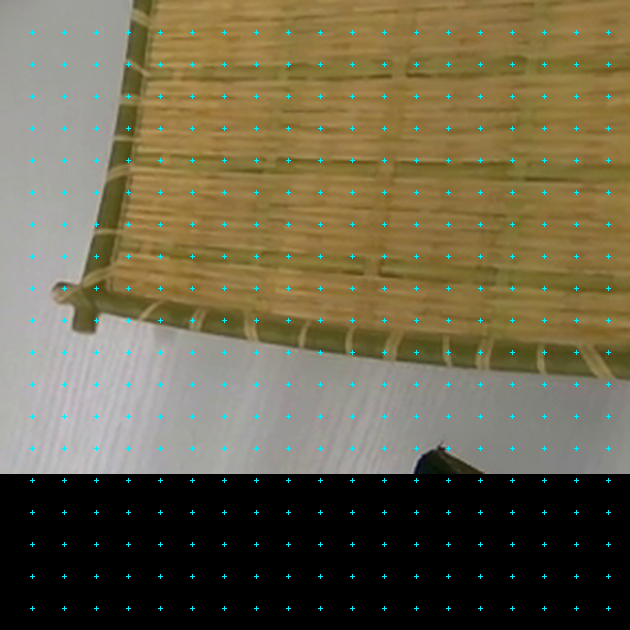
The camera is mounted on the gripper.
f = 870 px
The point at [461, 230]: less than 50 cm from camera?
yep
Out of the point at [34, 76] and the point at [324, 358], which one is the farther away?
the point at [34, 76]
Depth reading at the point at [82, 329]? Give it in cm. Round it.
~30 cm
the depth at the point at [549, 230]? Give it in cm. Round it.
~28 cm
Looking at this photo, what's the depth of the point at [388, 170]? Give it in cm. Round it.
~30 cm
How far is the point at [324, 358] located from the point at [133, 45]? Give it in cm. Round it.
~14 cm
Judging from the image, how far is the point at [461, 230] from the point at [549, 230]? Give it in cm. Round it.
~3 cm
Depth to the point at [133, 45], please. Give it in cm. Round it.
~34 cm
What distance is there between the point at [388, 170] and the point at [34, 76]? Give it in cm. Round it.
~16 cm
